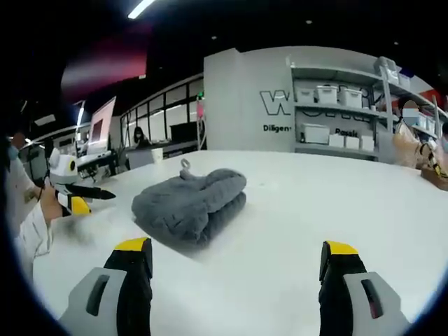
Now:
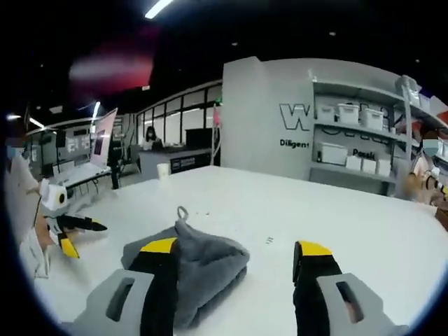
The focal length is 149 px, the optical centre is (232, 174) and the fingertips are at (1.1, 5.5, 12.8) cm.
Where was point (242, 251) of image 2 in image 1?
[240, 174]
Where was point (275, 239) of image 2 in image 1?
[268, 183]
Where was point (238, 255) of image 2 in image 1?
[237, 176]
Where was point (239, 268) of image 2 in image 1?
[240, 187]
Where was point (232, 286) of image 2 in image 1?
[235, 209]
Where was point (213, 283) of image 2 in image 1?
[220, 193]
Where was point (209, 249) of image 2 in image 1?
[211, 177]
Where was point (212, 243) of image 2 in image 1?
[213, 173]
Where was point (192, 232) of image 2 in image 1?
[194, 176]
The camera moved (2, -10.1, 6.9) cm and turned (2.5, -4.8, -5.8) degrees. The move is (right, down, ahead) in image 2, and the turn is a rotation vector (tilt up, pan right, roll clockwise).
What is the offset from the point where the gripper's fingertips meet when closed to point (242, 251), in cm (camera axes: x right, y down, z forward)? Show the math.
Same point in image 1: (240, 174)
Lens distortion: too large to triangulate
Depth ≈ 20.1 cm
Right of the camera ≈ 1.5 cm
Down from the camera ≈ 11.6 cm
From the fingertips = (right, down, depth) - fingertips = (1.5, 11.6, 20.1) - (1.1, 5.5, 12.8) = (0.4, 6.1, 7.3) cm
Between the fingers? no
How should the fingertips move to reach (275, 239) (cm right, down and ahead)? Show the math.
Same point in image 1: (268, 183)
Lens distortion: too large to triangulate
Depth ≈ 32.6 cm
Right of the camera ≈ 10.4 cm
Down from the camera ≈ 15.7 cm
From the fingertips = (right, down, depth) - fingertips = (10.4, 15.7, 32.6) - (1.1, 5.5, 12.8) = (9.3, 10.2, 19.8) cm
Between the fingers? no
